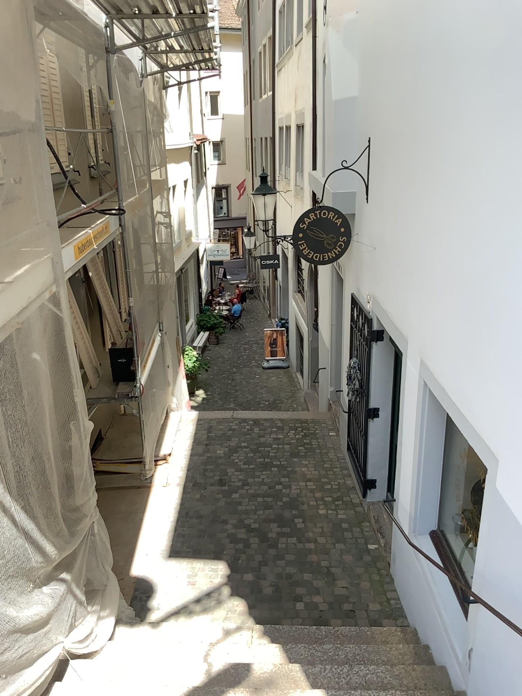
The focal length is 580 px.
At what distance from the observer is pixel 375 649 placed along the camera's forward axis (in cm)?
396

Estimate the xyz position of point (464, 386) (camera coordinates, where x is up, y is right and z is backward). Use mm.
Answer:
(-216, 1091, -3119)

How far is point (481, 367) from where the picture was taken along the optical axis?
2.90m

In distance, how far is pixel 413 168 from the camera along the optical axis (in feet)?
12.8

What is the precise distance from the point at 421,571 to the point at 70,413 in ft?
8.97

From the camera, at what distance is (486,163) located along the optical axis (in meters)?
2.70

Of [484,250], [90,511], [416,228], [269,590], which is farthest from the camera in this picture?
[269,590]

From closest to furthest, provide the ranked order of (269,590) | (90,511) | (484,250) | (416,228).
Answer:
(484,250) → (416,228) → (90,511) → (269,590)

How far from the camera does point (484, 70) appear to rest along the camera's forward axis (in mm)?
2691

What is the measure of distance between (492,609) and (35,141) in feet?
10.7

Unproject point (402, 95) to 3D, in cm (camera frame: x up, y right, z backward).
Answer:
(179, 100, -414)

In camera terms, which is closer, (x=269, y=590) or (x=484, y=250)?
(x=484, y=250)

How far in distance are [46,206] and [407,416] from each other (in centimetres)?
301

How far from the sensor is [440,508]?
4.26 meters

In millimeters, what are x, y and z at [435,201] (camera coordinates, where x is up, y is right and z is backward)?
(870, 1039, -3484)

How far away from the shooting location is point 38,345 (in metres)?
3.14

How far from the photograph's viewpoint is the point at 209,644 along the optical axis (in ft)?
13.2

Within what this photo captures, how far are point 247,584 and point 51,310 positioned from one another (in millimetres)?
2934

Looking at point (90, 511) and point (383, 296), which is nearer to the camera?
point (90, 511)

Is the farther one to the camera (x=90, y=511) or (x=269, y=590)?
(x=269, y=590)

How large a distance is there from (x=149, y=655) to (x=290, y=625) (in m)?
1.10

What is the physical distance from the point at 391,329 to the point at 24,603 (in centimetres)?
334

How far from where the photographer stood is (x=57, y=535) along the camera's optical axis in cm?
336
